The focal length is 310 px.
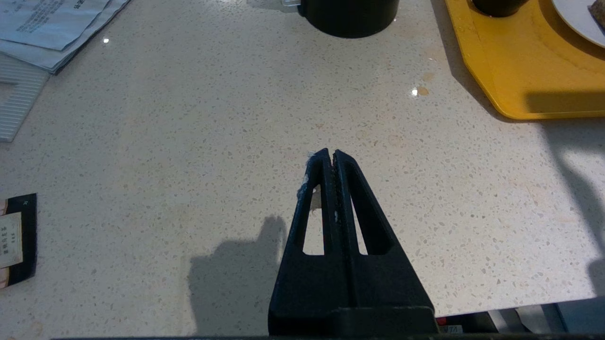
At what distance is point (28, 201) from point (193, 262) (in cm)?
19.2

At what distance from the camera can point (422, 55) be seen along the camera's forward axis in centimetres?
39.3

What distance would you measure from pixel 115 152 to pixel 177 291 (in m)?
0.173

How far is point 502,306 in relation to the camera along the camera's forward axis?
275 mm

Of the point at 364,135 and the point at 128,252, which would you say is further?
the point at 364,135

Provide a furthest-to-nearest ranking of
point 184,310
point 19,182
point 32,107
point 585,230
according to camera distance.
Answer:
point 32,107 > point 19,182 > point 585,230 > point 184,310

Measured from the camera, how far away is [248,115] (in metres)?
0.357

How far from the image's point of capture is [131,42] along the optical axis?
0.404m

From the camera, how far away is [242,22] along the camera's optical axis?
0.419 m

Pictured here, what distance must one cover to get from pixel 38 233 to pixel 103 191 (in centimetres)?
7.1

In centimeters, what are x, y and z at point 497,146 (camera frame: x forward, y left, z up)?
(33.9, -21.9, 3.1)

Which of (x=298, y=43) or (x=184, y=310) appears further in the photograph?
(x=298, y=43)

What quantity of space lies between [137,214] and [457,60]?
422 mm

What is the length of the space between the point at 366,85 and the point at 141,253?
0.311m

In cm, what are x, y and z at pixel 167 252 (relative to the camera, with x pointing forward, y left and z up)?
(29.5, 13.2, -7.7)

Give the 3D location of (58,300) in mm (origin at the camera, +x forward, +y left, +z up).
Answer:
(279, 227, -118)

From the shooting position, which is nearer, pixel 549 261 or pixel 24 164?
pixel 549 261

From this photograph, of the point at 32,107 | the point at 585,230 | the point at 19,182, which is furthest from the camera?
the point at 32,107

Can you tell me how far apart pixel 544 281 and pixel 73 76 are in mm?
573

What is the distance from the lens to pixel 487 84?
347 millimetres

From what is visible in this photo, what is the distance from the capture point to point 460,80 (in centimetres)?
37.6

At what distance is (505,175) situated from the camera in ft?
1.066

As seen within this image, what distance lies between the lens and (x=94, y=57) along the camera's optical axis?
39.4 cm
